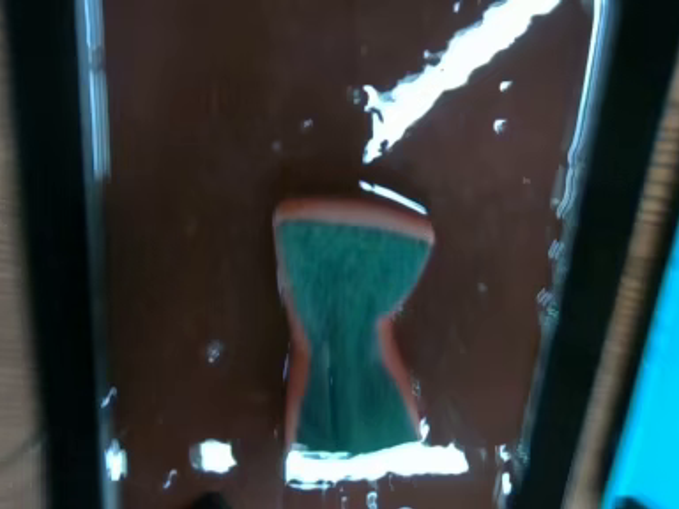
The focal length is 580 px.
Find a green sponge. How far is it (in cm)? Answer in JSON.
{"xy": [352, 244], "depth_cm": 18.9}
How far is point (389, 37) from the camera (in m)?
0.192
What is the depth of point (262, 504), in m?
0.245
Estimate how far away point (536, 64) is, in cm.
20.0
